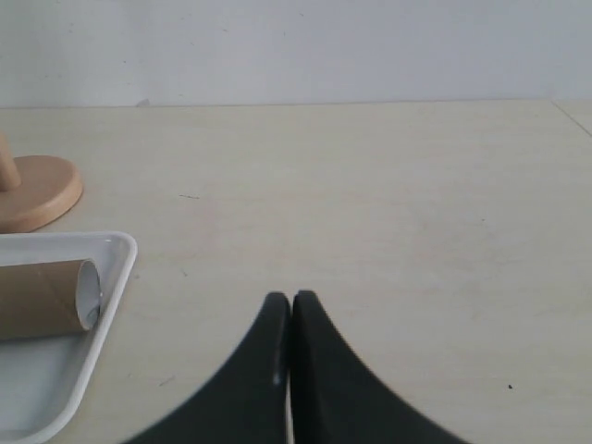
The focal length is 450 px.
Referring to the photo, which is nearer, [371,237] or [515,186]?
[371,237]

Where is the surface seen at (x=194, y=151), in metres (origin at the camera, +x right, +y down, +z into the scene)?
(-0.124, -0.065, 0.564)

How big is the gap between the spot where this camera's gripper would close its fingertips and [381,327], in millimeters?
232

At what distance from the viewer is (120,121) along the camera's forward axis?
2.098 feet

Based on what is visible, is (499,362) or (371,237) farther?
(371,237)

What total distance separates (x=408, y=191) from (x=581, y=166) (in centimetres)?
20.6

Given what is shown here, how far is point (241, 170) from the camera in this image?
0.524m

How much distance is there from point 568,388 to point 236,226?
28.9 centimetres

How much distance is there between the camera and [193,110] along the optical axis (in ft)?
2.188

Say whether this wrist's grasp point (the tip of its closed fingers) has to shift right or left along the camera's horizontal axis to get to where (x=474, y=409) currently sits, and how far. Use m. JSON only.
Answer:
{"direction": "right", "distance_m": 0.111}

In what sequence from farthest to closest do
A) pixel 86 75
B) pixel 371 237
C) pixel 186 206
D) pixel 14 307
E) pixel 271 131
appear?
pixel 86 75
pixel 271 131
pixel 186 206
pixel 371 237
pixel 14 307

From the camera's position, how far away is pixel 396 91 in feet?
2.182

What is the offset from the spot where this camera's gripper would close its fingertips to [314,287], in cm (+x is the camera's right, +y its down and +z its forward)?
(1.6, 3.6, 25.1)

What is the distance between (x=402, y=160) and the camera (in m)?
0.534

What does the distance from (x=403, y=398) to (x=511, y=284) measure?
0.144 m

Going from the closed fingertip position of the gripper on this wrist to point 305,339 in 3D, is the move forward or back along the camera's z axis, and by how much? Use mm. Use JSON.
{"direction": "back", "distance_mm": 29}

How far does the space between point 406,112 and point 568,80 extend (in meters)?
0.238

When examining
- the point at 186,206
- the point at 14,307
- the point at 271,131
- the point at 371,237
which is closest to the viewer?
the point at 14,307

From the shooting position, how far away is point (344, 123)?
622 millimetres

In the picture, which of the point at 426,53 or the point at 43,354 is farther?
the point at 426,53

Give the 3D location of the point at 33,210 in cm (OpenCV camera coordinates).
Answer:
(-24.6, 0.7, 43.5)

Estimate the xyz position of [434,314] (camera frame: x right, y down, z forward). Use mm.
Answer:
(105, 83, 345)

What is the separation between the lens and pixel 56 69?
642mm

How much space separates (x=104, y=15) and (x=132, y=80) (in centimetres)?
9.0

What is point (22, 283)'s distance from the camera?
309 mm

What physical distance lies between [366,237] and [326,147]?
179mm

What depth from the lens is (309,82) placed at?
65.6cm
